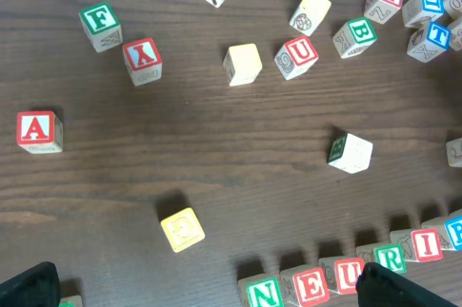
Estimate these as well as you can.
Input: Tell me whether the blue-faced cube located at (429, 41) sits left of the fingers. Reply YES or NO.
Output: NO.
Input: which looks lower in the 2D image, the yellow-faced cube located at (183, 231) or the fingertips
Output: The fingertips are lower in the 2D image.
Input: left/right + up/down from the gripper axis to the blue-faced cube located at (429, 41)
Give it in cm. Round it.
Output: In the gripper's frame, pointing the fingers straight at the blue-faced cube located at (429, 41) calls for a shift of 26 centimetres to the right and 5 centimetres up.
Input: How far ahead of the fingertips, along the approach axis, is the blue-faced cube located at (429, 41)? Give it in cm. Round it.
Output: Still 32 centimetres.
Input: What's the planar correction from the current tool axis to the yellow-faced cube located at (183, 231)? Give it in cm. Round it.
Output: You'd move 2 centimetres to the left and 9 centimetres down.
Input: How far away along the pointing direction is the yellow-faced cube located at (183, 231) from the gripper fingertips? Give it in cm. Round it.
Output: 15 centimetres in the pointing direction.
